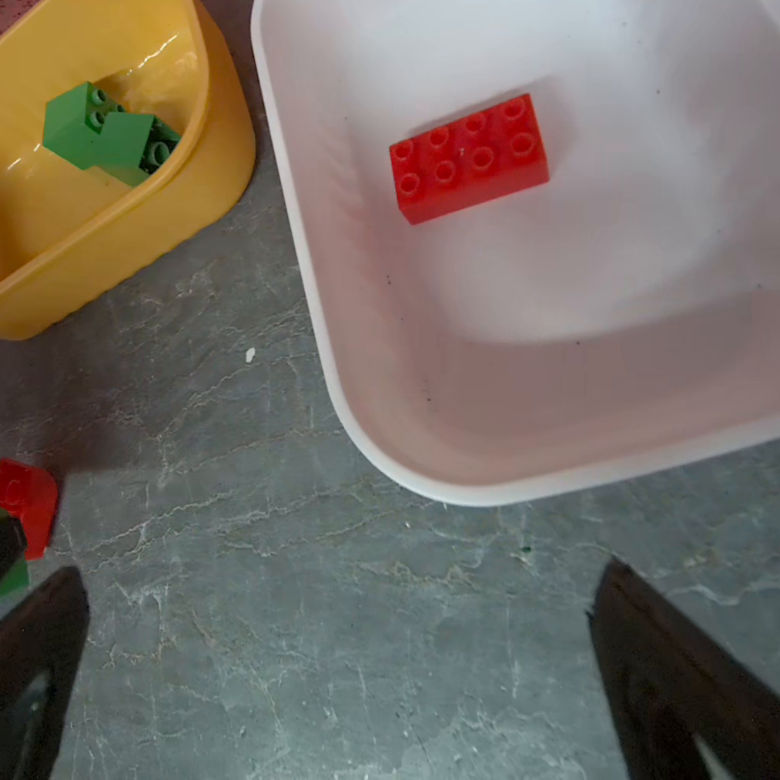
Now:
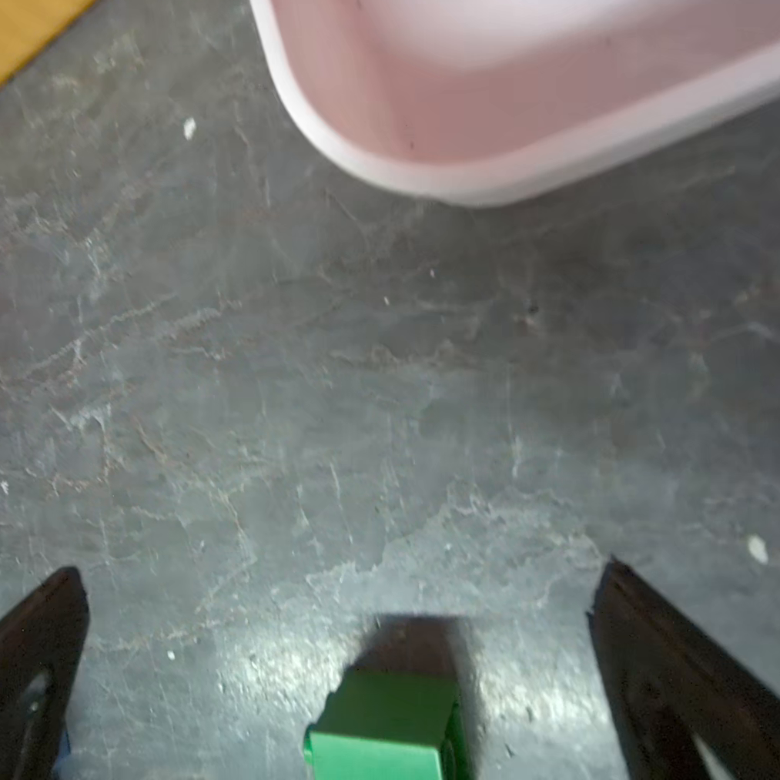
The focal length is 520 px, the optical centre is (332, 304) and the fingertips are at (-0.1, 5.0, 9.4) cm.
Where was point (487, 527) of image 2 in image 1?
[492, 743]
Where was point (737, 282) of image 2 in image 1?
[686, 549]
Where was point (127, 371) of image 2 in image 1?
[185, 557]
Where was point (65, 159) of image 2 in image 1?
[144, 364]
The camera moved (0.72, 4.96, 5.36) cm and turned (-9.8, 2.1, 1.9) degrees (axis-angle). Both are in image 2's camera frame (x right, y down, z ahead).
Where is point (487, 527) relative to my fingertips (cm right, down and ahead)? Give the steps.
Same point in image 1: (492, 743)
Lens distortion: small, but non-square pixels can throw off triangulation
Estimated depth ≈ 16.6 cm
Right of the camera ≈ 5.0 cm
Down from the camera ≈ 6.7 cm
Offset = (right, down, depth) - fingertips = (5.0, 6.7, 16.6) - (-0.1, 5.0, 9.4) = (5.1, 1.7, 7.2) cm
Would the fingertips close on that exact spot? no
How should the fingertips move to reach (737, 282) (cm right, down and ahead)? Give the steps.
Same point in image 1: (686, 549)
Lens distortion: small, but non-square pixels can throw off triangulation
Estimated depth ≈ 14.4 cm
Right of the camera = (x - centre x) × depth / focal length = (737 - 332) × 14.4 / 520 = 11.2 cm
Down from the camera = (y - centre y) × depth / focal length = (282 - 304) × 14.4 / 520 = -0.6 cm
Offset = (right, down, depth) - fingertips = (11.2, -0.6, 14.4) - (-0.1, 5.0, 9.4) = (11.3, -5.6, 5.0) cm
Would the fingertips close on that exact spot? no
